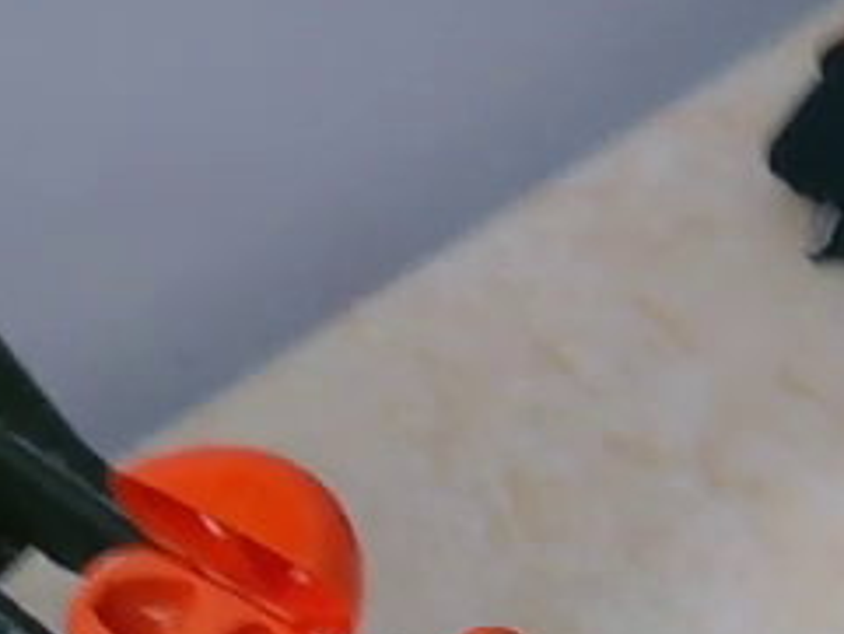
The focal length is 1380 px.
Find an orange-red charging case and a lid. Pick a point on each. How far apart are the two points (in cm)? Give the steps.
Orange-red charging case: at (208, 618), depth ≈ 20.3 cm
Lid: at (253, 520), depth ≈ 19.8 cm
Difference in the image plane ≈ 1.7 cm
Depth difference = 20.3 - 19.8 = 0.5 cm
Distance = √(difference in the image plane² + depth difference²) = √(1.7² + 0.5²) = 1.8 cm
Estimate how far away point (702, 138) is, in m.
0.761
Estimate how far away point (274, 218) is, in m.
0.778
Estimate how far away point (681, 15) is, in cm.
83.2
